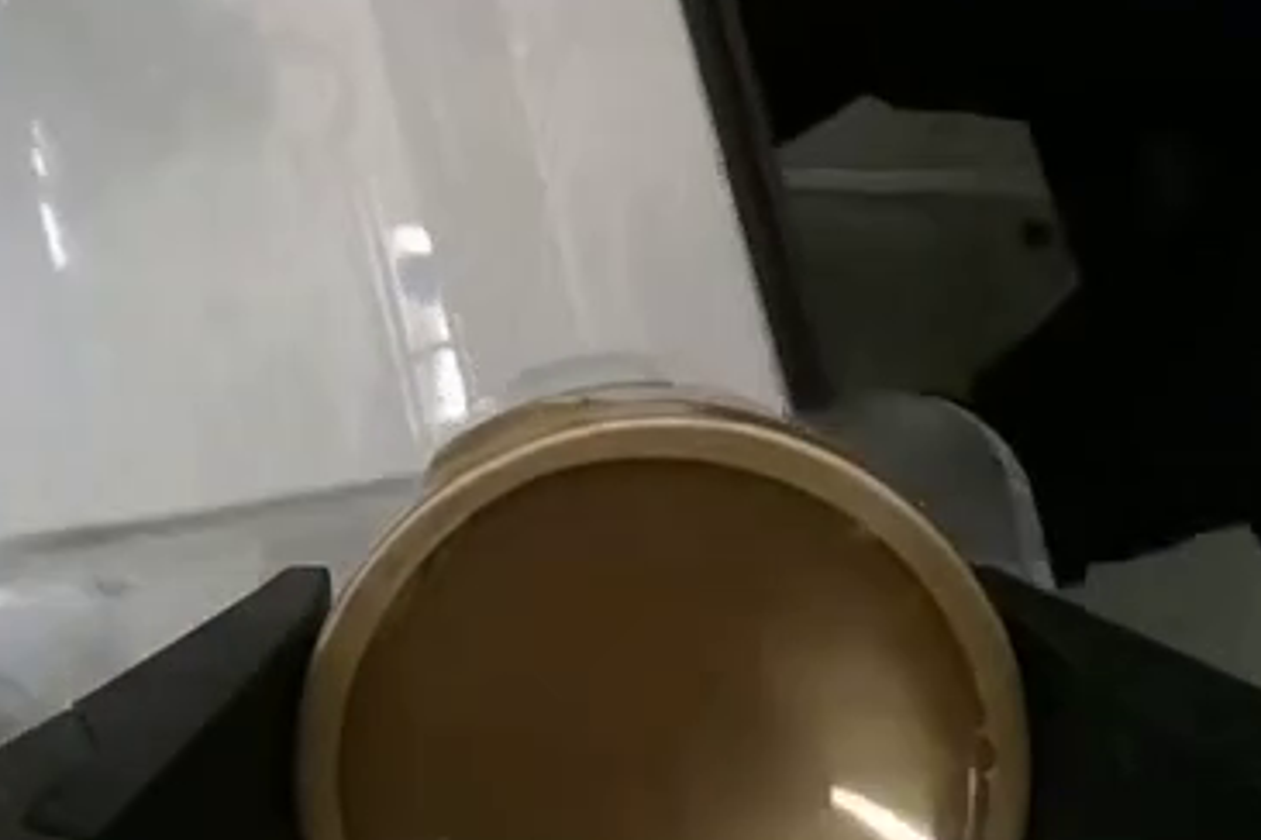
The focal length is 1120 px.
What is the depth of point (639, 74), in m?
0.370
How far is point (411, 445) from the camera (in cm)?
35.3
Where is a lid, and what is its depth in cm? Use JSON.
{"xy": [335, 793], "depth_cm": 9.0}
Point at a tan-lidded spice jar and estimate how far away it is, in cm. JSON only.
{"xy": [656, 738], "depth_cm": 9.5}
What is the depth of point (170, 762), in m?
0.068
